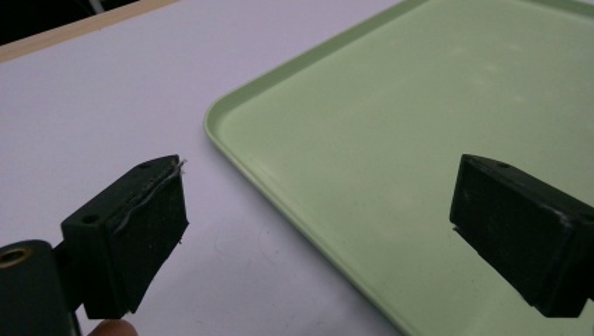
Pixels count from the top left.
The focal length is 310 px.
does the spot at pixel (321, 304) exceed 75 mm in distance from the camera yes
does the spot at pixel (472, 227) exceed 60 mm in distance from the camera yes
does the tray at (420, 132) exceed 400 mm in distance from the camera no
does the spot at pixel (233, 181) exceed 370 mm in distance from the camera no
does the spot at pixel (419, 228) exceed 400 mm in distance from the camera no
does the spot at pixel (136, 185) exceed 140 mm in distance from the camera no
